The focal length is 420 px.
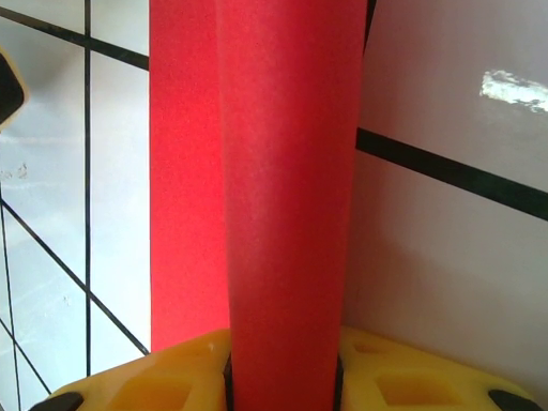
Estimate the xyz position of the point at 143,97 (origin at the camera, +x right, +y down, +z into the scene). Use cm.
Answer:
(-3.8, -3.1, 12.2)

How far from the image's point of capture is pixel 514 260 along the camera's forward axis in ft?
0.216

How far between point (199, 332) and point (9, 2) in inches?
6.23

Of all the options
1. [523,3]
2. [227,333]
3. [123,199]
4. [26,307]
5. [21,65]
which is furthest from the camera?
[26,307]

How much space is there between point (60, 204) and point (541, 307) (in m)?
0.175

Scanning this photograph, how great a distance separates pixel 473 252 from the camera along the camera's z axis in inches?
2.75

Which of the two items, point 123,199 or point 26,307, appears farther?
point 26,307

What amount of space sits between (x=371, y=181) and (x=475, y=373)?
0.036 m

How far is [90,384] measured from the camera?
0.068m

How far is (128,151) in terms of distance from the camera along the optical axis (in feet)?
0.440

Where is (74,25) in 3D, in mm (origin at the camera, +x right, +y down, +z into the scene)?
(-68, -61, 140)

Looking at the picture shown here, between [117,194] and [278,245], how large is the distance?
0.106m

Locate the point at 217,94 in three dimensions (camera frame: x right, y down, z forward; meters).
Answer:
(-0.013, -0.025, 0.094)

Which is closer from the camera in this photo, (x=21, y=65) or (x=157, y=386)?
(x=157, y=386)

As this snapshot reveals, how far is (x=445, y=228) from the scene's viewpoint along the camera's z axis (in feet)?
0.236

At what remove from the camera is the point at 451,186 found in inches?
2.75

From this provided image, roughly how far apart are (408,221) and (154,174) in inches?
2.96

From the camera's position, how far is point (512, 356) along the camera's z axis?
69mm

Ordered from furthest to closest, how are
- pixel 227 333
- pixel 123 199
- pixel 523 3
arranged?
pixel 123 199 > pixel 227 333 > pixel 523 3

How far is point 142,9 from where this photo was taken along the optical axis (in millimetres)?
114

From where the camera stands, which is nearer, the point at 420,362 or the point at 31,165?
the point at 420,362

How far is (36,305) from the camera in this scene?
0.752 ft

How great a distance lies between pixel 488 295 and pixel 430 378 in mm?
17
